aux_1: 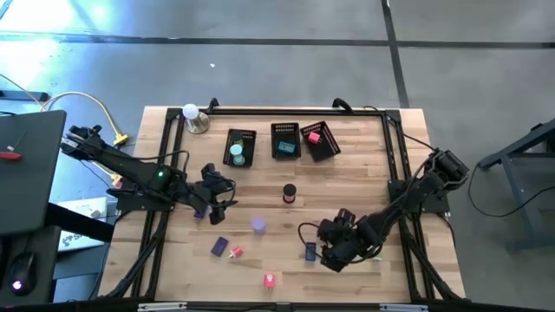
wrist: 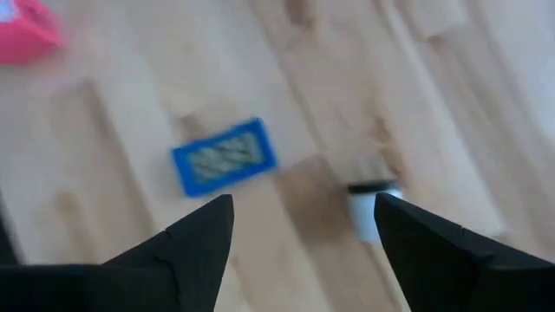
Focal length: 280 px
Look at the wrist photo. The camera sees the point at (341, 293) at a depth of 19.4 cm.
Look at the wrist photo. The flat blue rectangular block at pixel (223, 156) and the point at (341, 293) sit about 12.5 cm from each other.
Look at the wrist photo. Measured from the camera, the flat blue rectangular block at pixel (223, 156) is 18.6 cm away.
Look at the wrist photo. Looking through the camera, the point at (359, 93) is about 20.1 cm away.
